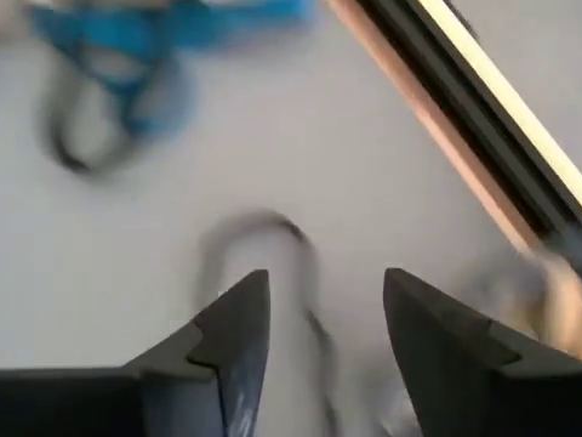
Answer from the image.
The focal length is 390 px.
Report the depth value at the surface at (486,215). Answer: 22.7 cm
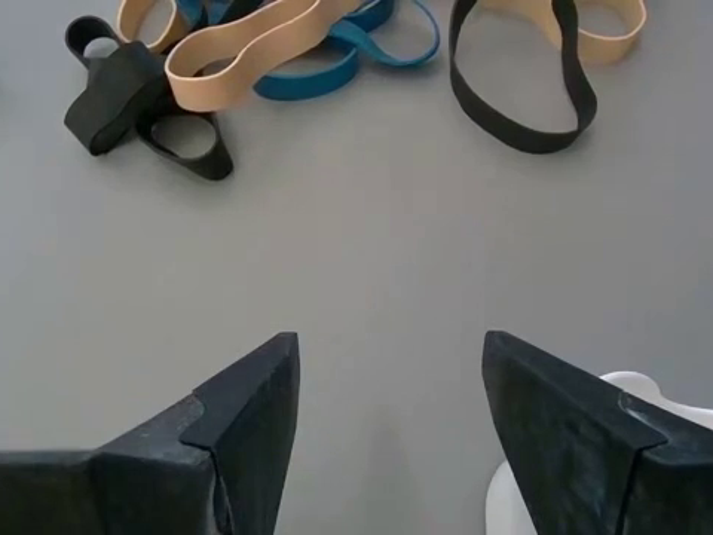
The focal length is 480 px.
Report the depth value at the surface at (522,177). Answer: 22.1 cm
